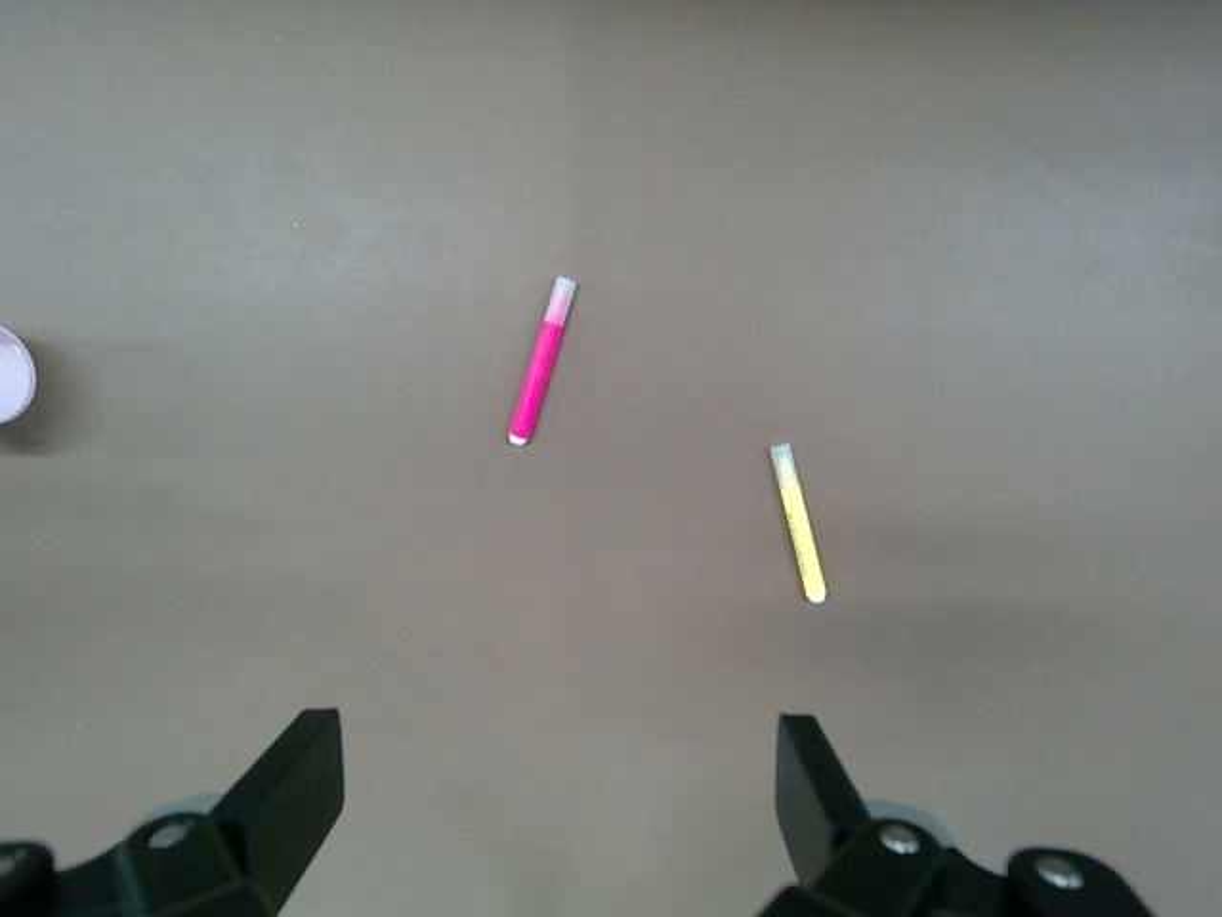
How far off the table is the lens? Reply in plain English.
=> The camera is 58.7 cm above the table.
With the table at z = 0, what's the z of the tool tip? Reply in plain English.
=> To bring its tips level with the table, the hand must descend 43.4 cm.
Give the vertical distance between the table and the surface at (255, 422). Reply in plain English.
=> Relative to the table, the height of the surface at (255, 422) is 0.0 cm.
